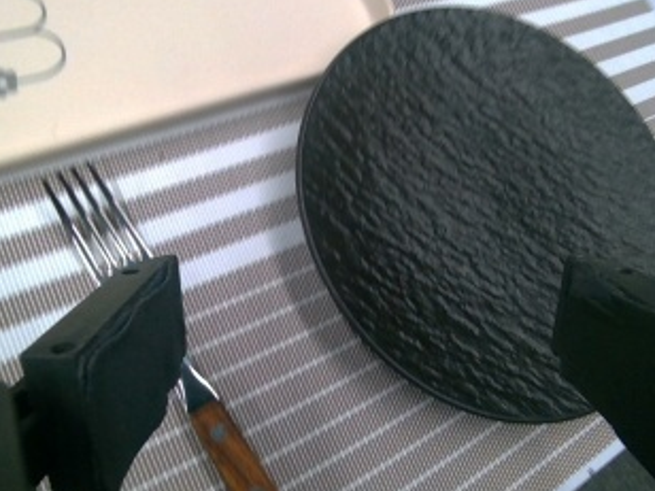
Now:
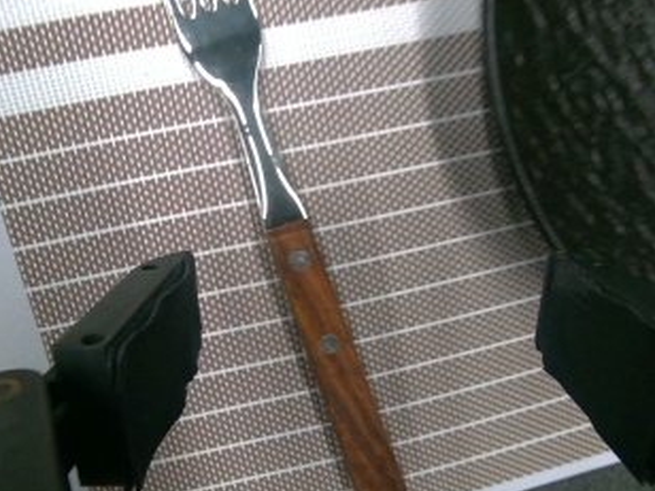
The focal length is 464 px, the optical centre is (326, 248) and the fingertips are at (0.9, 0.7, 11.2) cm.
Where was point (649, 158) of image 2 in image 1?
[447, 295]
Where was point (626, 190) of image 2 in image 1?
[438, 319]
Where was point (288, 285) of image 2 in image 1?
[213, 456]
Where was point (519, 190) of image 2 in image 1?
[362, 339]
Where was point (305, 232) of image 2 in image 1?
[219, 409]
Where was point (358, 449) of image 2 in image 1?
out of view
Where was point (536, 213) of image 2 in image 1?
[380, 352]
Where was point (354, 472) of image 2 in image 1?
out of view
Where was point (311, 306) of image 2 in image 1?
[236, 469]
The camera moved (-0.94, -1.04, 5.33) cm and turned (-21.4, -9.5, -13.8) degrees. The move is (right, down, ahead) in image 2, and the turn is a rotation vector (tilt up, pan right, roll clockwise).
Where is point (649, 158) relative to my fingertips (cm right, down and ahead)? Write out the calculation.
In image 1: (447, 295)
Lens distortion: small
With the camera's turn undone = (447, 295) rotated by (21.4, 9.5, 13.8) degrees = (543, 158)
Parallax in x = 543 − 649 = -106 px
Pixels from centre = 543 − 326 = 217 px
Depth = (focal length × move right − pixels from centre × move ahead) ÷ parallax = (464 × (-0.94) − 217 × 5.33) ÷ (-106) = (-436.16 − 1156.61) ÷ (-106) = -1592.77 ÷ (-106) = 15.0 cm
Right of the camera = (x − centre x) × depth ÷ focal length = (649 − 326) × 15.0 ÷ 464 = 10.4 cm
Down from the camera = (y − centre y) × depth ÷ focal length = (158 − 248) × 15.0 ÷ 464 = -2.9 cm
From the fingertips = (right, down, depth) − fingertips = (10.4, -2.9, 15.0) − (0.9, 0.7, 11.2) = (9.5, -3.6, 3.8) cm
Would closing now pinch that exact spot? no
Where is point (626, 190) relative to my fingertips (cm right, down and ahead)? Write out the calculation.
In image 1: (438, 319)
Lens distortion: small
With the camera's turn undone = (438, 319) rotated by (21.4, 9.5, 13.8) degrees = (524, 180)
Parallax in x = 524 − 626 = -102 px
Pixels from centre = 524 − 326 = 198 px
Depth = (focal length × move right − pixels from centre × move ahead) ÷ parallax = (464 × (-0.94) − 198 × 5.33) ÷ (-102) = (-436.16 − 1055.34) ÷ (-102) = -1491.5 ÷ (-102) = 14.6 cm
Right of the camera = (x − centre x) × depth ÷ focal length = (626 − 326) × 14.6 ÷ 464 = 9.4 cm
Down from the camera = (y − centre y) × depth ÷ focal length = (190 − 248) × 14.6 ÷ 464 = -1.8 cm
From the fingertips = (right, down, depth) − fingertips = (9.4, -1.8, 14.6) − (0.9, 0.7, 11.2) = (8.5, -2.5, 3.4) cm
Would closing now pinch that exact spot? no
